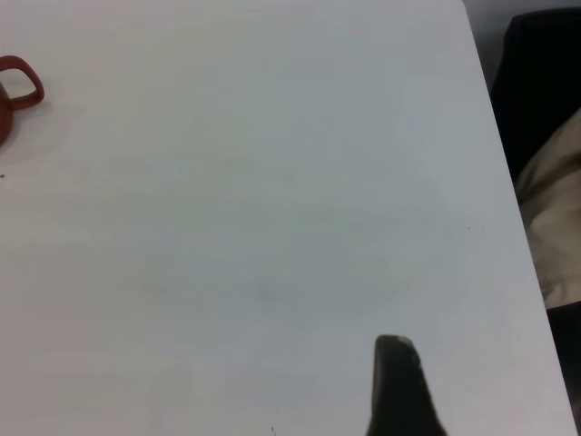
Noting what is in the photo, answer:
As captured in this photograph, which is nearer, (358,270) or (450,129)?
(358,270)

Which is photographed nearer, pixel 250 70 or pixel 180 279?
pixel 180 279

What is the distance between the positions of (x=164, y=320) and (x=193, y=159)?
167mm

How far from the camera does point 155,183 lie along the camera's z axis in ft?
1.721

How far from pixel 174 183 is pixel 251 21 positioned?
9.55 inches

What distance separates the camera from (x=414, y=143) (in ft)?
1.880

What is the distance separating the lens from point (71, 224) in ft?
1.628

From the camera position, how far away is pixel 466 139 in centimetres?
58.1

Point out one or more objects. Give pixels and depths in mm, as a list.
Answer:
- red cup (37, 92): 542 mm

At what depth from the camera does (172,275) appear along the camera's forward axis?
1.566ft

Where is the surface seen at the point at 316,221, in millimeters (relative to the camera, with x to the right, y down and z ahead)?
(29, -1, 516)

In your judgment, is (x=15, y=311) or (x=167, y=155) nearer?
(x=15, y=311)

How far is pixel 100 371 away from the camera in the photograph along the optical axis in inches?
16.98

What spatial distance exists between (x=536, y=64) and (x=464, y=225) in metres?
0.321

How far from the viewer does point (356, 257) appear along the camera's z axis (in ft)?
1.640

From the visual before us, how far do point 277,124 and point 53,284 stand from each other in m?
0.264

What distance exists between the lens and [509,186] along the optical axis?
554 mm

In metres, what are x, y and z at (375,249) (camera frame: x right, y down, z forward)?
(0.082, 0.024, 0.506)
